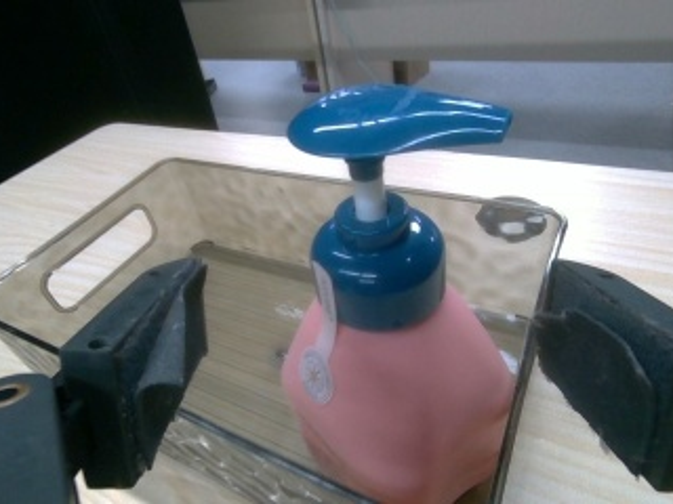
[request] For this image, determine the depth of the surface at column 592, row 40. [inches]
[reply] About 52.4 inches.
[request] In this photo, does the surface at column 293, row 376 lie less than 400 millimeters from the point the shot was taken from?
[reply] Yes.
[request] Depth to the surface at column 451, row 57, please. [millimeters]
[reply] About 1539 millimeters.
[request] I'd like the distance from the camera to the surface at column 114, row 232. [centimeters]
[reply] About 40.4 centimeters.
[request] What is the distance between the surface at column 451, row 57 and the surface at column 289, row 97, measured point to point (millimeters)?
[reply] About 1086 millimeters.
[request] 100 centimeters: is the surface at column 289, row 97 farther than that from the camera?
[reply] Yes.
